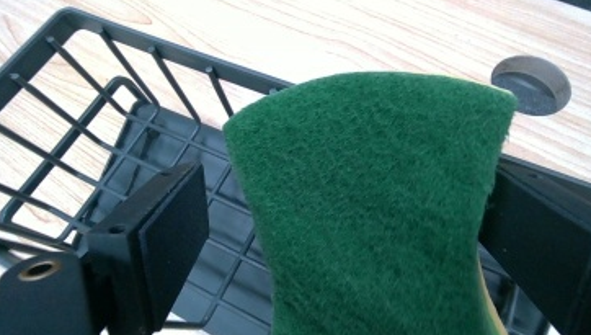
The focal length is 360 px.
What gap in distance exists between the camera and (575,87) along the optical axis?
22.4cm

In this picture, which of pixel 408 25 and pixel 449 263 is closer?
pixel 449 263

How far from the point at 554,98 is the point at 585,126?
0.104 ft

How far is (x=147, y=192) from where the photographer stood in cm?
8.0

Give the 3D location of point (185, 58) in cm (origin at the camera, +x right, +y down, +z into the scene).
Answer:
(-4.2, -4.2, 13.8)

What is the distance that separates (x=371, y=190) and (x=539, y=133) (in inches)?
7.62

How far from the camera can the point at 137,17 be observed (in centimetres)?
29.8

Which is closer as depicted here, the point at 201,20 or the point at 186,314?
the point at 186,314

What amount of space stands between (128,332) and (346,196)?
0.166ft

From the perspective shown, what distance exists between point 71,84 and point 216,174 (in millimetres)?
169

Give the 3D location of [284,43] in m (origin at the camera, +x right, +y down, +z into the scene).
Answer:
(-0.008, -0.093, 0.268)

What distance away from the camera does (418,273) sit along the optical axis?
0.076 m

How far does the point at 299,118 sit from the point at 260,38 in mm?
213

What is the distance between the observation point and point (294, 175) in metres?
0.082

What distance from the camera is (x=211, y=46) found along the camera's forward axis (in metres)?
0.275

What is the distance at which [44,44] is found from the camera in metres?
0.149

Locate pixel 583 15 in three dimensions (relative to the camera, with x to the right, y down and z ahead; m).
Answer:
(0.212, -0.112, 0.248)

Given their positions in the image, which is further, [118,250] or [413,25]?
[413,25]

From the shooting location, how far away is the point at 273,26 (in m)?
0.277

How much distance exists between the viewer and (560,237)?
6.6 centimetres

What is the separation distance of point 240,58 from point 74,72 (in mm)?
129

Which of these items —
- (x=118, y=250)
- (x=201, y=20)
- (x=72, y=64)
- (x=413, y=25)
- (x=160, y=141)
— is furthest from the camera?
(x=201, y=20)

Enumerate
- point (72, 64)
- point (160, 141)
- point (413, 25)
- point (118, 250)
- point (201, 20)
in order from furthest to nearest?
point (201, 20), point (413, 25), point (160, 141), point (72, 64), point (118, 250)
